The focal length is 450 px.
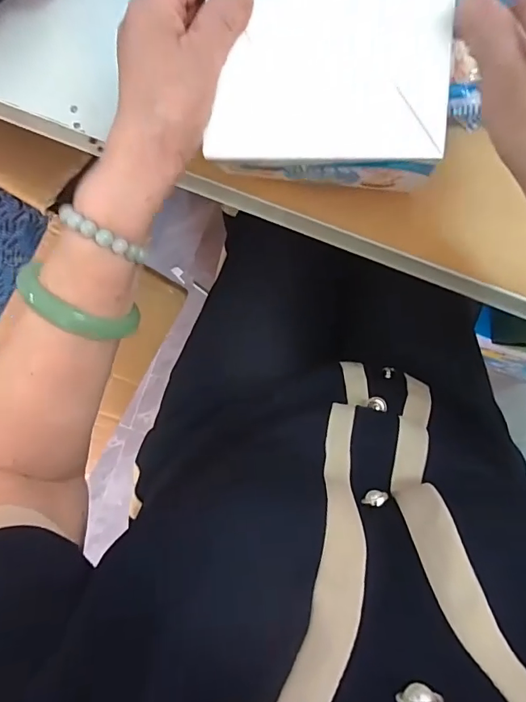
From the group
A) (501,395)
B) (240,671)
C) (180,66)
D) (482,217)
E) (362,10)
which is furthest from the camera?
(501,395)

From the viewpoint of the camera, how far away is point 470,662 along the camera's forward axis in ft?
0.627

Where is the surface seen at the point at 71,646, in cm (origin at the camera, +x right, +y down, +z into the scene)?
(-7.9, 12.1, 19.0)

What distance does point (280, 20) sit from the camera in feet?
0.875

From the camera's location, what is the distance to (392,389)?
1.374ft

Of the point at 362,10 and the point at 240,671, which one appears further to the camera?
the point at 362,10

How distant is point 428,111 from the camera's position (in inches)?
10.05

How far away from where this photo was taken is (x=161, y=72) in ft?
0.775

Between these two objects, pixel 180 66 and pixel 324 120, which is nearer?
pixel 180 66

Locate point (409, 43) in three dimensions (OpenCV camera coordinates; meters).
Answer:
(0.084, -0.178, 0.256)

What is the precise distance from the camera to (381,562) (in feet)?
0.778

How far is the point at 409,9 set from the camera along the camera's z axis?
0.256 meters

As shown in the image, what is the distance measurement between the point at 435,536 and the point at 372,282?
0.986 ft

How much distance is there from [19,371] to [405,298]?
1.245ft

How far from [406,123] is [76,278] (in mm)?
210

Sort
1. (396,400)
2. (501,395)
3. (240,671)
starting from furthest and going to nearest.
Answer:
(501,395) > (396,400) > (240,671)

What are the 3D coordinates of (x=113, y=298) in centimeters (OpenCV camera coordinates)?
(-9.3, -3.3, 28.1)

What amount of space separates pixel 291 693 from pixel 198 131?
0.899 ft

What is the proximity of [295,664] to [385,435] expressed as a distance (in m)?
0.198

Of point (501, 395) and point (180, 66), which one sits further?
point (501, 395)

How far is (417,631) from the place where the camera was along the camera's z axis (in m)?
0.203

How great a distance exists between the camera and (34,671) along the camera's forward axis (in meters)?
0.180
